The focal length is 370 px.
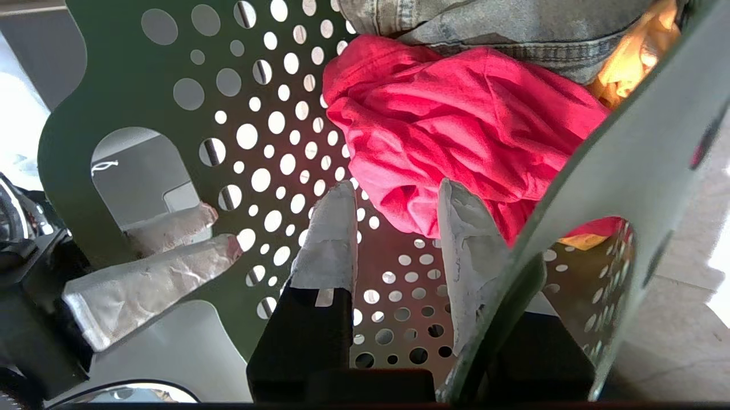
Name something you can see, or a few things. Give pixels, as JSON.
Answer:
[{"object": "laundry basket", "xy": [142, 80]}]

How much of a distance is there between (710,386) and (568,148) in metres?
0.36

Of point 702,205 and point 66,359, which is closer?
point 66,359

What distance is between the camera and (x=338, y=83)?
10.33 inches

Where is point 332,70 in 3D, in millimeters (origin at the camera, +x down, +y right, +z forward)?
(-100, -25, 266)

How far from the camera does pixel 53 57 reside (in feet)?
1.31

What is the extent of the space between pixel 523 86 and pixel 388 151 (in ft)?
0.32

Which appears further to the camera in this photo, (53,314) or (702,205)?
(702,205)

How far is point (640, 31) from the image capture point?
215 mm

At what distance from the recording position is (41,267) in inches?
6.35

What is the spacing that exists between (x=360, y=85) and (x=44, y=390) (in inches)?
9.36

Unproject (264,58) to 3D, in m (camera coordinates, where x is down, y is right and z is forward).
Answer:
(-0.098, -0.067, 0.239)

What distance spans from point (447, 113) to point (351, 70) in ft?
0.25

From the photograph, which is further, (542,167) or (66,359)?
(542,167)

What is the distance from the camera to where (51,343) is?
0.15 metres

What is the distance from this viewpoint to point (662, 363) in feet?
1.35

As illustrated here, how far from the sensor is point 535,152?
0.794 ft

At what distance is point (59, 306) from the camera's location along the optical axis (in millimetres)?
160
